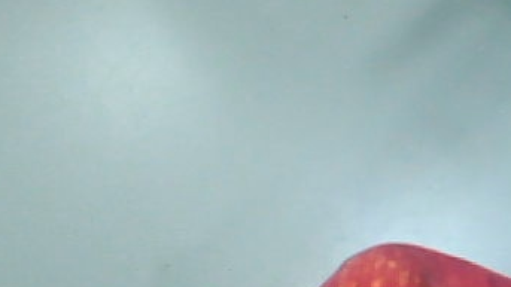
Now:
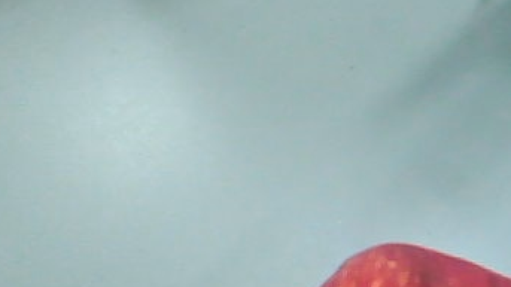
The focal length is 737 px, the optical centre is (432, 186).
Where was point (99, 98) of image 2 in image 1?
[89, 58]
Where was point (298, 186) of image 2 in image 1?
[297, 143]
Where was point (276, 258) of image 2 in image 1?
[278, 216]
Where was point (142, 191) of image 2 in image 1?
[139, 152]
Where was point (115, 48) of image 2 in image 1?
[102, 4]
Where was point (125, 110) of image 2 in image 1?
[117, 70]
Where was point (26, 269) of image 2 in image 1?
[29, 236]
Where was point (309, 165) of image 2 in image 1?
[307, 121]
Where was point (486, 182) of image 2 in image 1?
[488, 132]
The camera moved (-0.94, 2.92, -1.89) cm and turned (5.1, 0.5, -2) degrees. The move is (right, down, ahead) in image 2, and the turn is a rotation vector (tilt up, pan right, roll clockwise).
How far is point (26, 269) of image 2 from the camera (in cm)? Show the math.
In image 1: (29, 236)
Lens distortion: too large to triangulate
Depth ≈ 118.4 cm
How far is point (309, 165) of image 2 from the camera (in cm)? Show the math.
In image 1: (307, 121)
Lens distortion: small
With the camera's turn undone = (307, 121) rotated by (-5.1, -0.5, 2) degrees = (302, 182)
Shift in y = 182 - 165 = 17 px
Pixels from centre = 182 - 186 = -4 px
Depth = (focal length * move down - pixels from centre * move ahead) / shift = (737 * 2.92 - (-4) * (-1.89)) / 17 = (2152.04 - 7.56) / 17 = 2144.48 / 17 = 126.1 cm
